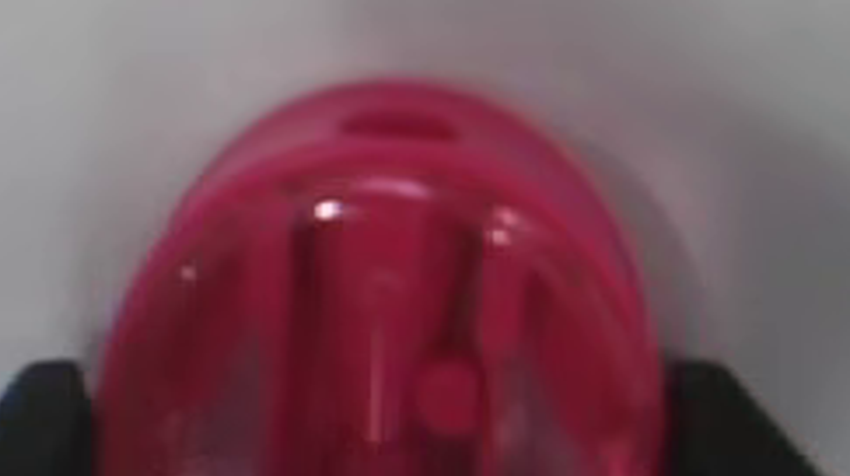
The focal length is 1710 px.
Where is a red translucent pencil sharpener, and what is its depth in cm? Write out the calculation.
Pixel: (383, 407)
Edge pixels: (96, 402), (659, 402)
Size in pixels = 659 − 96 = 563 px
Actual size ≈ 3.5 cm
Depth = focal length × actual size ÷ size in pixels = 1710 × 3.5 ÷ 563 = 10.6 cm
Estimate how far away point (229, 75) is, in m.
0.120
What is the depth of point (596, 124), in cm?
11.8
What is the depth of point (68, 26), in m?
0.121
